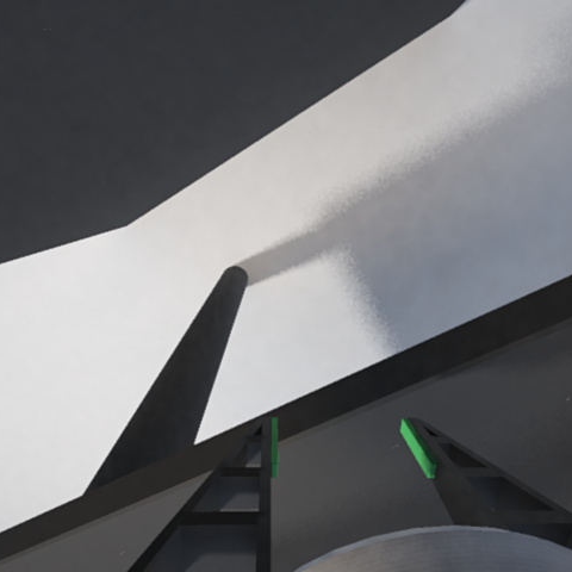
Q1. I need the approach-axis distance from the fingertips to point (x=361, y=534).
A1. 1.2 in.

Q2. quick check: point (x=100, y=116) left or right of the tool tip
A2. Left.

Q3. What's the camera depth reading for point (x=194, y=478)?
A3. 6.4 in.

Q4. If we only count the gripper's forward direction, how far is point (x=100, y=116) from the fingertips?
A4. 7.4 in.

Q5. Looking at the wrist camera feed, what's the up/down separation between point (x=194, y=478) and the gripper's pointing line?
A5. Down 2.4 in.

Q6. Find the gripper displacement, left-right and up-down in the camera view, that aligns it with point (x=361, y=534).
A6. Right 1.0 in, down 4.2 in.

